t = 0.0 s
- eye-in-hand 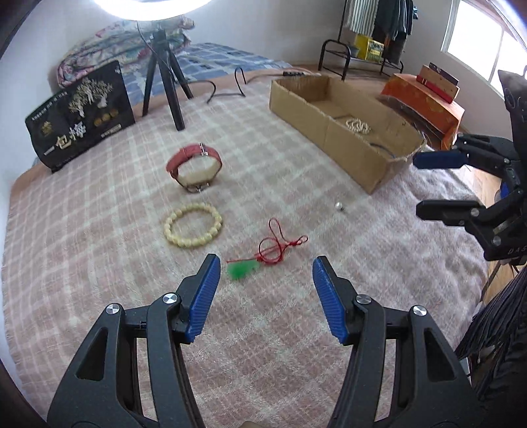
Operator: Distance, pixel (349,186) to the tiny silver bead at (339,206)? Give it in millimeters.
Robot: Roughly 44 millimetres in a straight line.
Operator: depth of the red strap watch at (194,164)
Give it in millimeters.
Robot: I'd estimate 253 millimetres.
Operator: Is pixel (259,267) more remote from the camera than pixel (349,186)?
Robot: No
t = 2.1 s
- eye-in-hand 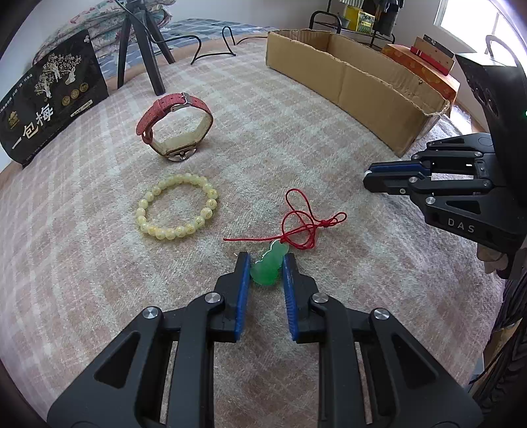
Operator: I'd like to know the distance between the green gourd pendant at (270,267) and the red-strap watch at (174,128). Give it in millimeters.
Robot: About 160 millimetres apart.
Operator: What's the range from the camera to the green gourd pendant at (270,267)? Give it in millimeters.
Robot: It's 115 millimetres away.
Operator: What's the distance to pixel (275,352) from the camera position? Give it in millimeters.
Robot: About 97 millimetres.
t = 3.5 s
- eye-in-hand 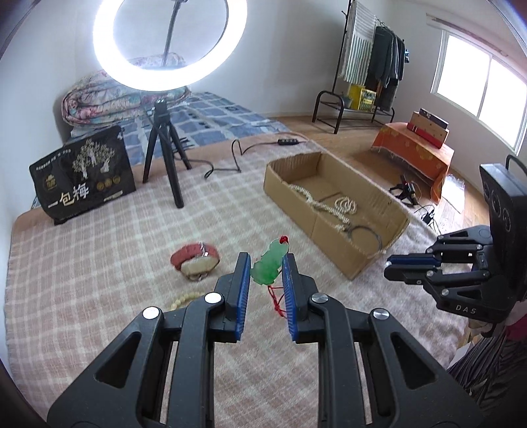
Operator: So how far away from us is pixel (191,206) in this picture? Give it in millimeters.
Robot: Looks like 354 millimetres.
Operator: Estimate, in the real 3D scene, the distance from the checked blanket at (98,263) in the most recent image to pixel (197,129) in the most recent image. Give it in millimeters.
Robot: Somewhere around 588 millimetres.
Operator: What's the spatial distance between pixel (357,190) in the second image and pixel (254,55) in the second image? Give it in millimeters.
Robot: Straight line: 322 millimetres.
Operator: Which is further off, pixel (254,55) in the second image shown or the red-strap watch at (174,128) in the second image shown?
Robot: It's pixel (254,55) in the second image shown.
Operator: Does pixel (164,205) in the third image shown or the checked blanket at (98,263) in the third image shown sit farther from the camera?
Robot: Pixel (164,205) in the third image shown is further away.
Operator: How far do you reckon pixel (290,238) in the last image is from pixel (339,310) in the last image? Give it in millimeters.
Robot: approx 255 millimetres
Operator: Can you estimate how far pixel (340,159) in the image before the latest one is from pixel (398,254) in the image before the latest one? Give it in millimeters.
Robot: ~95 millimetres
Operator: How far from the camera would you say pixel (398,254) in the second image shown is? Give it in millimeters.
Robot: I'd estimate 127 millimetres.
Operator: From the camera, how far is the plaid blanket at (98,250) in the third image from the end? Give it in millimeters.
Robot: Roughly 172 millimetres from the viewpoint.
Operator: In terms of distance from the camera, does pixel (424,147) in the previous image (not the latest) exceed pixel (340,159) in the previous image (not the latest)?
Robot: Yes
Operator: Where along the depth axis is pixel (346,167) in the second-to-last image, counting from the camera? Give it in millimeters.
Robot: 162 millimetres from the camera.
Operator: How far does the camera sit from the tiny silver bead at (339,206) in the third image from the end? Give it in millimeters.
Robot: That's 224 millimetres.
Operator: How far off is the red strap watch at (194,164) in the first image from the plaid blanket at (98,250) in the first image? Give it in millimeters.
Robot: About 166 millimetres apart.
